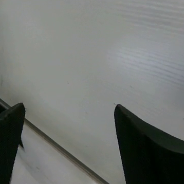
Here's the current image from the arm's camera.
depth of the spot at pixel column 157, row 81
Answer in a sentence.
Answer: Measured from the camera, the spot at pixel column 157, row 81 is 22.6 cm away.
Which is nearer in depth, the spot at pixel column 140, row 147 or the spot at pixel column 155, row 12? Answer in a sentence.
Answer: Of the spot at pixel column 155, row 12 and the spot at pixel column 140, row 147, the one nearer the lens is the spot at pixel column 140, row 147.
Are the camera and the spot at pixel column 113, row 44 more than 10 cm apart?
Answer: yes
